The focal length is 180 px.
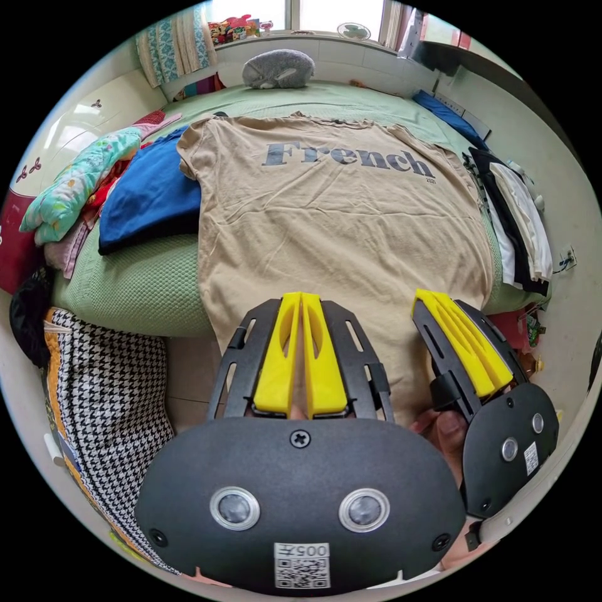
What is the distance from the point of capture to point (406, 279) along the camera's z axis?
24.6 centimetres

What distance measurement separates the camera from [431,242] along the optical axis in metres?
0.255

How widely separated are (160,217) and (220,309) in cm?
21.0

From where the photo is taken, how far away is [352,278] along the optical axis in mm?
241

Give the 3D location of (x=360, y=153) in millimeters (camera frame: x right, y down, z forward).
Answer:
(136, -359, 312)

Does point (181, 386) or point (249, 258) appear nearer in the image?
point (249, 258)

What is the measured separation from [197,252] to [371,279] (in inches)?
11.55

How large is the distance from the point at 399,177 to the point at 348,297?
1.030 feet

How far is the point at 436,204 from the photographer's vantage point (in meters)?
0.275

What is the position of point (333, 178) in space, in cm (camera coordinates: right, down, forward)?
(5.9, -24.7, 29.0)

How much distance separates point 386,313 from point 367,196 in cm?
21.8

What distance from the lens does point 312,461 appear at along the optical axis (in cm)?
4.1

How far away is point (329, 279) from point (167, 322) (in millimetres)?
306

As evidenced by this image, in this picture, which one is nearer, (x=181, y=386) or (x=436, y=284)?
(x=436, y=284)

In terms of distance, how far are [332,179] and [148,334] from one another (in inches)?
20.54

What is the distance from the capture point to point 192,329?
0.291 meters

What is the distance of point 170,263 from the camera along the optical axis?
0.260 meters

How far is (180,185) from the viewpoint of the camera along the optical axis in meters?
0.235

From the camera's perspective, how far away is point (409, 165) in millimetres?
305

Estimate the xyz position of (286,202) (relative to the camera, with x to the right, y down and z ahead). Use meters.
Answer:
(-0.028, -0.175, 0.273)
